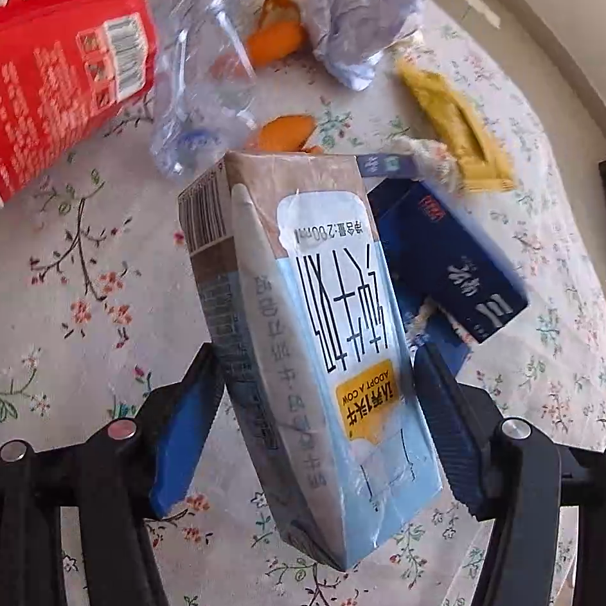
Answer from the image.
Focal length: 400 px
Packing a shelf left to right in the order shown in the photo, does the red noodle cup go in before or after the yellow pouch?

before

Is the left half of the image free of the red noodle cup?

no

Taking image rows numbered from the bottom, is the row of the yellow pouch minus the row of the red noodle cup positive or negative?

negative

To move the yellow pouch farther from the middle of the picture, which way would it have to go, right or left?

right

